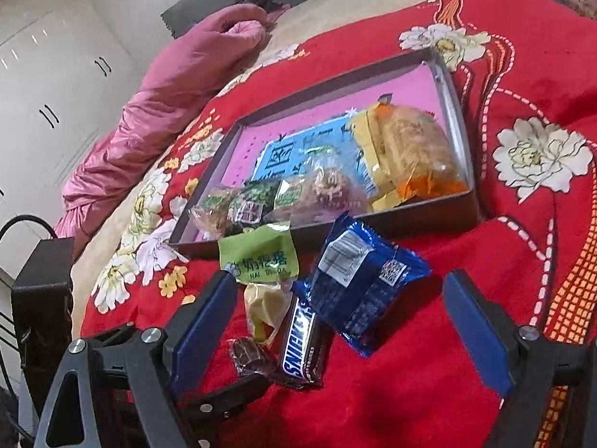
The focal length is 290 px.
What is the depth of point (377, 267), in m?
0.15
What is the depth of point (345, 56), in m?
0.48
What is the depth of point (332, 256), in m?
0.16
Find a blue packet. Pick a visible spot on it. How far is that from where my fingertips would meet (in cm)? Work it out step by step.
Where the fingertips would meet: at (344, 273), depth ≈ 12.9 cm
Blue packet: at (359, 271), depth ≈ 15.8 cm
Forward = object depth - fingertip depth = 15.8 - 12.9 = 2.9 cm
Right of the fingertips ≈ 0.9 cm
Down from the fingertips ≈ 0.7 cm
Total distance = √(forward² + right² + down²) = √(2.9² + 0.9² + 0.7²) = 3.1 cm
